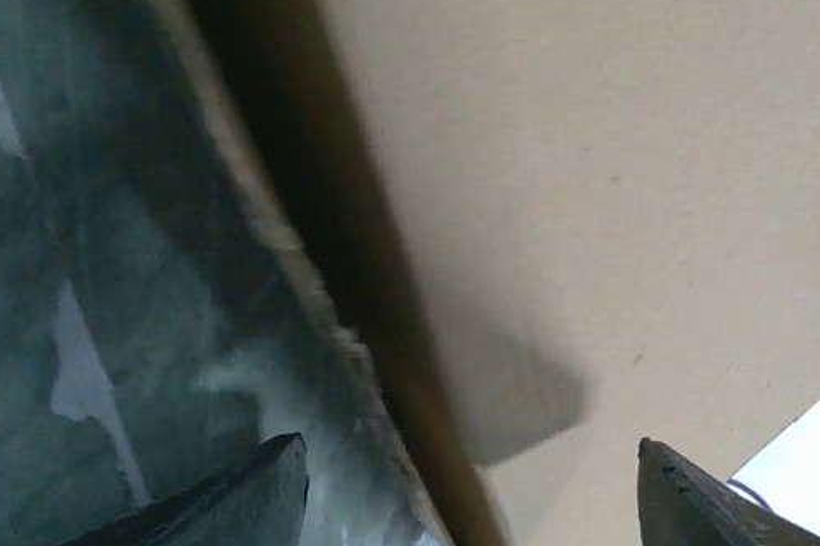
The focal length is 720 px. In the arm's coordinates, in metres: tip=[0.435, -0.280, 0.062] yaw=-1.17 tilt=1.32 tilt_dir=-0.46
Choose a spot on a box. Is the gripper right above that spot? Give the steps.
Box: pixel (627, 180)
Going straight down, the gripper lands at: (469, 450)
Error right in the image ≈ -0.003 m
Error up in the image ≈ 0.054 m
Image right, in the arm's axes = (cos(yaw), sin(yaw)) = (cos(-1.17), sin(-1.17)) = (0.390, -0.921)
Image up, in the arm's axes = (-sin(yaw), cos(yaw)) = (0.921, 0.390)
Move = error right * image right + error up * image up = -0.003 * (0.390, -0.921) + 0.054 * (0.921, 0.390) = (0.049, 0.024) m
Goal = tip + move = (0.435, -0.280) + (0.049, 0.024) = (0.484, -0.256) m
Length of the move = sqrt(0.049^2 + 0.024^2) = 0.055 m
Lined up (within 0.02 m)? 0.055 >= 0.02, so no
